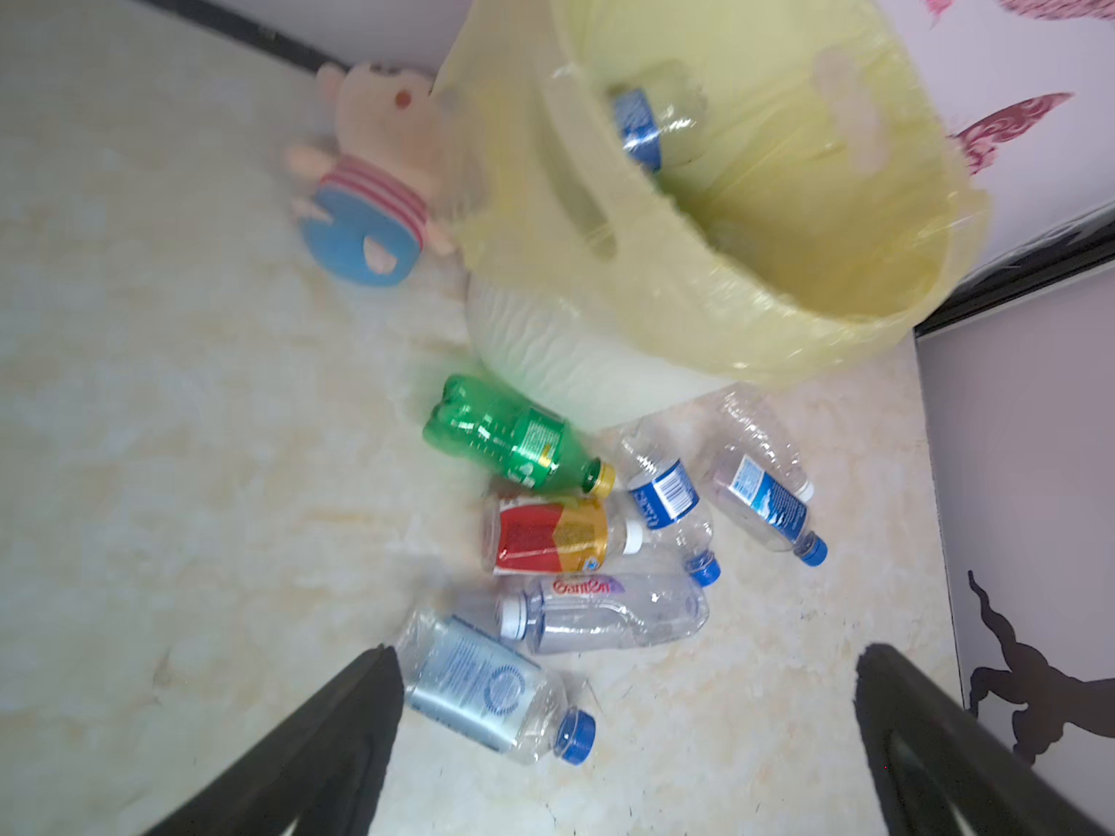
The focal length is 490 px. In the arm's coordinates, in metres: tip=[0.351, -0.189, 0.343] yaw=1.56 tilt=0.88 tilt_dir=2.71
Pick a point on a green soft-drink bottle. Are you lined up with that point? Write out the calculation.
Green soft-drink bottle: at (488, 425)
Going straight down, the gripper lands at: (428, 599)
Gap right in the image: about 0.025 m
Gap up in the image: about 0.120 m
Image right, in the arm's axes = (cos(yaw), sin(yaw)) = (cos(1.56), sin(1.56)) = (0.011, 1.000)
Image up, in the arm's axes = (-sin(yaw), cos(yaw)) = (-1.000, 0.011)
Move = gap right * image right + gap up * image up = 0.025 * (0.011, 1.000) + 0.120 * (-1.000, 0.011) = (-0.120, 0.026) m
New position = tip + move = (0.351, -0.189) + (-0.120, 0.026) = (0.231, -0.163) m
Distance to move = sqrt((-0.120)^2 + 0.026^2) = 0.123 m
Lined up (within 0.02 m)? 0.123 >= 0.02, so no
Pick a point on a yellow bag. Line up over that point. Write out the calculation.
Yellow bag: at (836, 204)
Going straight down, the gripper lands at: (428, 599)
Gap right in the image: about 0.232 m
Gap up in the image: about 0.260 m
Image right, in the arm's axes = (cos(yaw), sin(yaw)) = (cos(1.56), sin(1.56)) = (0.011, 1.000)
Image up, in the arm's axes = (-sin(yaw), cos(yaw)) = (-1.000, 0.011)
Move = gap right * image right + gap up * image up = 0.232 * (0.011, 1.000) + 0.260 * (-1.000, 0.011) = (-0.257, 0.235) m
New position = tip + move = (0.351, -0.189) + (-0.257, 0.235) = (0.094, 0.046) m
Distance to move = sqrt((-0.257)^2 + 0.235^2) = 0.348 m
Lined up before the move (within 0.02 m)? 0.348 >= 0.02, so no
